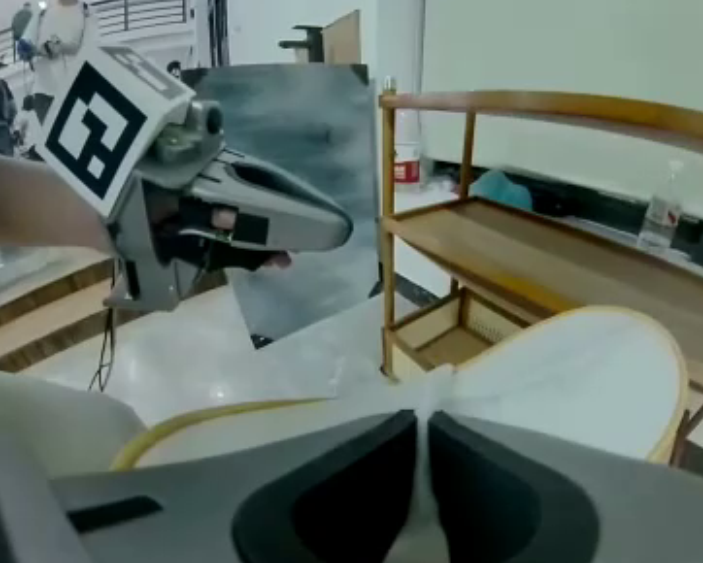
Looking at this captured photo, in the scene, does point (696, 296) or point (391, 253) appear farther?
point (391, 253)

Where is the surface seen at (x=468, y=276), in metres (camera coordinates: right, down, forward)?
(0.164, -0.006, 0.385)

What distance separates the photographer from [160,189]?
0.512 ft

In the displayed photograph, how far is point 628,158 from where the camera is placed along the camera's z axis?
16.72 inches

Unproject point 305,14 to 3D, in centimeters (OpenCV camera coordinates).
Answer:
(-26.0, -111.3, 99.0)

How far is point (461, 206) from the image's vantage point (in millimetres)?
623

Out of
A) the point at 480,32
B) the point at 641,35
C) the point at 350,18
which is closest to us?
the point at 641,35

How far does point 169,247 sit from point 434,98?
362mm

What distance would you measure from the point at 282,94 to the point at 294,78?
5.2 cm

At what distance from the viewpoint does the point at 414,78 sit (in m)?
0.80

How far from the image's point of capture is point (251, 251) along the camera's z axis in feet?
0.74

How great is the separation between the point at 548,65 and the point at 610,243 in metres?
0.47

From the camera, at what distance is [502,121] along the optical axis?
66.2 centimetres

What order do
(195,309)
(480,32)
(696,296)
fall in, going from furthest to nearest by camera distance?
(195,309) → (480,32) → (696,296)

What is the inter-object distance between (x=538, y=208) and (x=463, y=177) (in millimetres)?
242

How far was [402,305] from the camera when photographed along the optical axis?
1.03m

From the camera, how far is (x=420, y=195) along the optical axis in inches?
36.78

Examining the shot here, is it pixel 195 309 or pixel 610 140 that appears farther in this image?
pixel 195 309

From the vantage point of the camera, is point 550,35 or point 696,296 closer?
point 696,296

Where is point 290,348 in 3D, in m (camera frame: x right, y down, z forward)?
(-0.202, 0.216, 0.960)

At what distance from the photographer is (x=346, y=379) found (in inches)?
32.43

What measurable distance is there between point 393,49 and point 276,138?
45.1cm

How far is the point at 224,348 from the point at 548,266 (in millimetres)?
986
